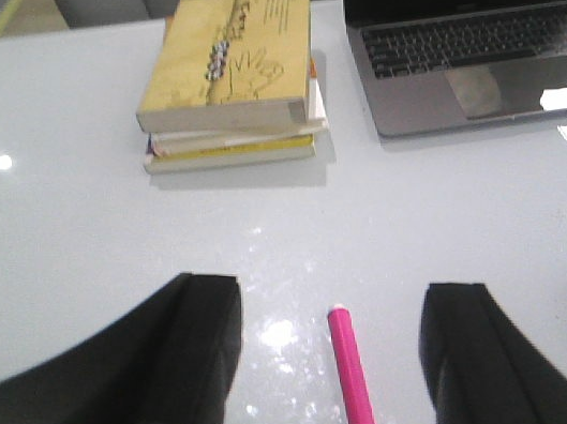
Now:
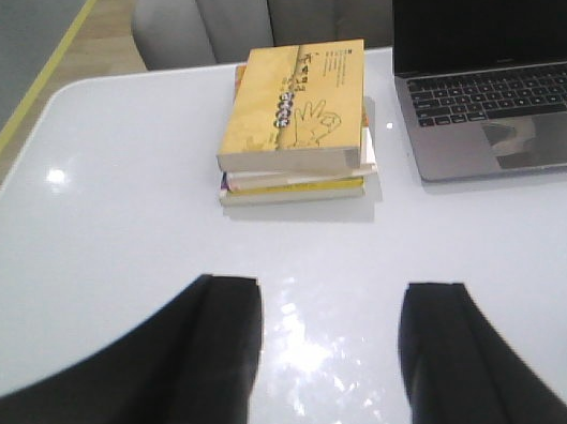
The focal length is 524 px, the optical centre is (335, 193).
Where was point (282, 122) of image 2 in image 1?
[215, 74]
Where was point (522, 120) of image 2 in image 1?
[488, 68]
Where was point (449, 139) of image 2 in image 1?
[409, 91]
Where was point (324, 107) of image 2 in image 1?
[264, 56]
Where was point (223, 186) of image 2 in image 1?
[148, 151]
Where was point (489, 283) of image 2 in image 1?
[458, 247]
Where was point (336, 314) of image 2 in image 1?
[283, 292]
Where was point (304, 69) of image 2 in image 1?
[242, 16]
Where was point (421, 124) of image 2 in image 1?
[378, 76]
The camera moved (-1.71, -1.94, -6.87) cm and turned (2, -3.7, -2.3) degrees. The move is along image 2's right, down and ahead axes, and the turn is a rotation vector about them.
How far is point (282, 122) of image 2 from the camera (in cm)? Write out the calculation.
Same point in image 1: (215, 74)
Lens distortion: small
With the camera's turn undone = (215, 74) rotated by (-2, 3.7, 2.3) degrees = (255, 90)
Disparity in y = 90 - 122 = -32 px
Pixels from centre = 90 - 193 = -103 px
Depth = (focal length × move down - pixels from centre × move ahead) / disparity = (524 × (-1.94) - (-103) × (-6.87)) / (-32) = (-1016.56 - 707.61) / (-32) = -1724.17 / (-32) = 53.9 cm
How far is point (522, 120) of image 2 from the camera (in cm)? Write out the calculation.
Same point in image 1: (488, 68)
Lens distortion: small
With the camera's turn undone = (488, 68) rotated by (-2, 3.7, 2.3) degrees = (529, 92)
Disparity in y = 92 - 120 = -28 px
Pixels from centre = 92 - 193 = -101 px
Depth = (focal length × move down - pixels from centre × move ahead) / disparity = (524 × (-1.94) - (-101) × (-6.87)) / (-28) = (-1016.56 - 693.87) / (-28) = -1710.43 / (-28) = 61.1 cm
